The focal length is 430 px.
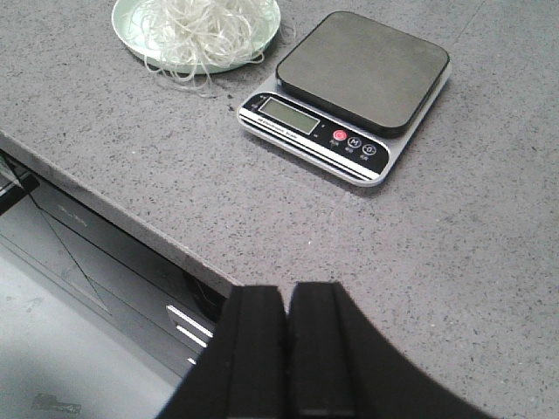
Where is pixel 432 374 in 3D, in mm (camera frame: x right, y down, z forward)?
(104, 116, 289)

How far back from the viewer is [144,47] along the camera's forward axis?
17.87 inches

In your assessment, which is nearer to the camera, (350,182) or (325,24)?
(350,182)

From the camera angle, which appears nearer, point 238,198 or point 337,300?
point 337,300

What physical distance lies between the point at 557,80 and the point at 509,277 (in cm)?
27.8

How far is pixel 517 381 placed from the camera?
0.951 ft

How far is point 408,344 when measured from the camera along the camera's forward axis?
0.982 ft

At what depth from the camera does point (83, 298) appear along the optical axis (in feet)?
3.548

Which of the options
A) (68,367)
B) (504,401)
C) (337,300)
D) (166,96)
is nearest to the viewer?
(337,300)

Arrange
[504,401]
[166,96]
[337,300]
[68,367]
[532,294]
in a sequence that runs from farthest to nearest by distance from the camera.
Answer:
[68,367], [166,96], [532,294], [504,401], [337,300]

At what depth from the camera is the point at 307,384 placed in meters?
0.076

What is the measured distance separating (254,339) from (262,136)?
1.010 ft

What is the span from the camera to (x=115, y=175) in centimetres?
36.9

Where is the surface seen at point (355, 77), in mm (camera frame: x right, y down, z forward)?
(74, -116, 409)

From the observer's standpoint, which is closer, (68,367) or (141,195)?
(141,195)

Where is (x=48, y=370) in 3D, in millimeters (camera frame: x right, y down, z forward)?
(-568, 426, 1080)

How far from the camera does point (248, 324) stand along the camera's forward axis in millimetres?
91

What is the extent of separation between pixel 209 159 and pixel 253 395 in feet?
1.072

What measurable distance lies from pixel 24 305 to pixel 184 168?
105.1 cm

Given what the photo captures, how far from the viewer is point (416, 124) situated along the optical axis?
0.397m

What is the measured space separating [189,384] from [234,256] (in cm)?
25.8

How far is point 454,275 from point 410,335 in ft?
0.211

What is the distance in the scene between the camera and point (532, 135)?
429 millimetres
